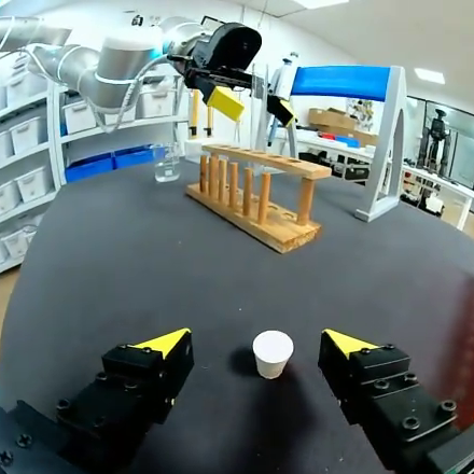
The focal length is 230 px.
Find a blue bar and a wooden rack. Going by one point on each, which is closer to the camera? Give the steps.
Blue bar: at (329, 81), depth ~ 32.4 cm
Wooden rack: at (282, 228), depth ~ 25.3 cm
Depths: 25.3 < 32.4
Closer to the camera: wooden rack
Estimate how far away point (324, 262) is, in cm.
22.6
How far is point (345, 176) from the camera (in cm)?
308.6
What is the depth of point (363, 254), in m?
0.241
